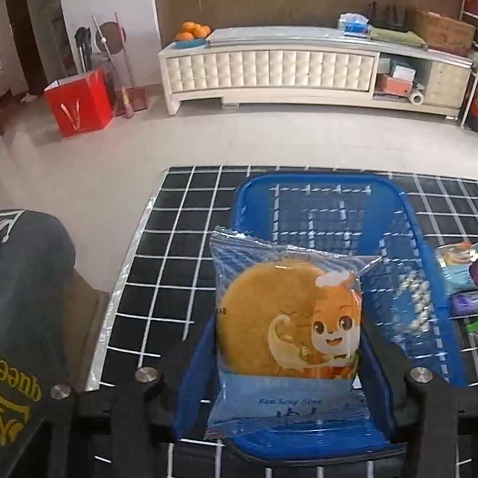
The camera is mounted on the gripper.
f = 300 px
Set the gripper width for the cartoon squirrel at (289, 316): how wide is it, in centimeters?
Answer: 5 centimeters.
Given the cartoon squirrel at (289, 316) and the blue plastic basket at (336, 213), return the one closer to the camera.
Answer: The cartoon squirrel.
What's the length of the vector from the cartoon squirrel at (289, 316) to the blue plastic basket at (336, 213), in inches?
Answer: 10 inches.
